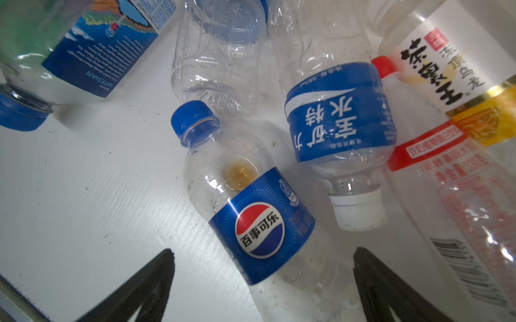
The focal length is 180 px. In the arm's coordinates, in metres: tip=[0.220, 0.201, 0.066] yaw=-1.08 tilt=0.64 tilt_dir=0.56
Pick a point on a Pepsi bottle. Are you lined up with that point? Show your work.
Pepsi bottle: pixel (251, 223)
Going straight down, the gripper lands at: (262, 259)
Offset right in the picture ≈ -0.005 m
Offset up in the picture ≈ 0.018 m
Picture right, in the arm's axes = (cos(yaw), sin(yaw)) = (cos(-1.08), sin(-1.08)) = (0.471, -0.882)
Picture up, in the arm's axes = (-sin(yaw), cos(yaw)) = (0.882, 0.471)
Move = offset right × picture right + offset up × picture up = -0.005 × (0.471, -0.882) + 0.018 × (0.882, 0.471) = (0.014, 0.013) m
New position = tip + move = (0.220, 0.201) + (0.014, 0.013) = (0.234, 0.214) m
Length of the move = √(0.014² + 0.013²) = 0.019 m
Lined up (within 0.02 m)? 0.019 < 0.02, so yes
